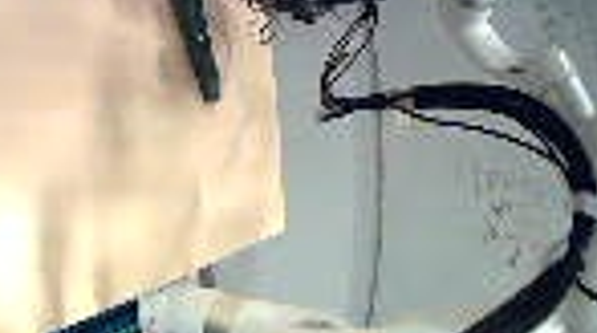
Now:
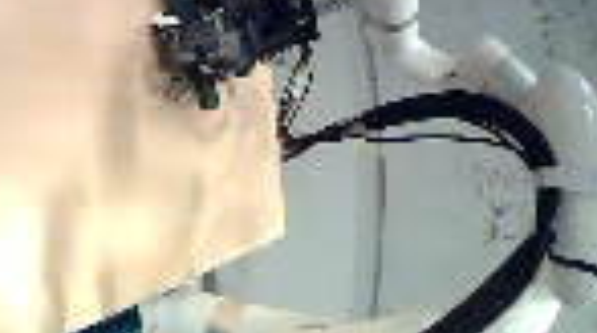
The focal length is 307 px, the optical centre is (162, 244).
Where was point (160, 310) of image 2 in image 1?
[157, 305]
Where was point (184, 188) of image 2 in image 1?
[184, 184]
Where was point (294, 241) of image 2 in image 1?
[292, 236]
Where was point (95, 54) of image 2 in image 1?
[95, 46]
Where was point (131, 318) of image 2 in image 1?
[128, 314]
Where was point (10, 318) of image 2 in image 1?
[5, 315]
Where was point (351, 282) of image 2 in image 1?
[349, 280]
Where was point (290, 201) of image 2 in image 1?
[289, 196]
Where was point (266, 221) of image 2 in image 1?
[266, 217]
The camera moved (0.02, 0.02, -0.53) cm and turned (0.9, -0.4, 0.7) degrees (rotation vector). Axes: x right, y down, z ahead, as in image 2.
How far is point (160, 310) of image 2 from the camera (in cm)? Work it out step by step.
In image 1: (157, 305)
Lens distortion: small
Corrected for the turn = (157, 305) rotated by (-0.9, 0.4, -0.7) degrees = (160, 310)
Shift in x = 160 - 160 = 0 px, too small to triangulate
Depth by eye ~ 50.5 cm
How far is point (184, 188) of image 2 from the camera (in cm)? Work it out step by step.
In image 1: (184, 184)
Lens distortion: small
Corrected for the turn = (184, 184) rotated by (-0.9, 0.4, -0.7) degrees = (185, 189)
Shift in x = 185 - 184 = 1 px, too small to triangulate
Depth by eye ~ 48.4 cm
